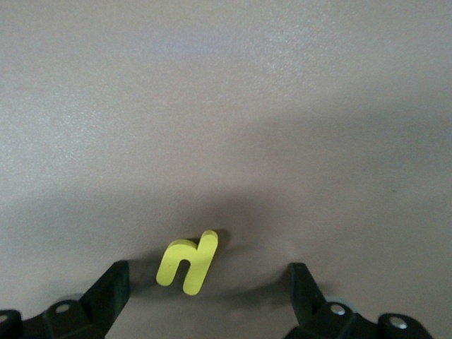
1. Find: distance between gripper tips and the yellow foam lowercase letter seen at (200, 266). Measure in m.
0.036
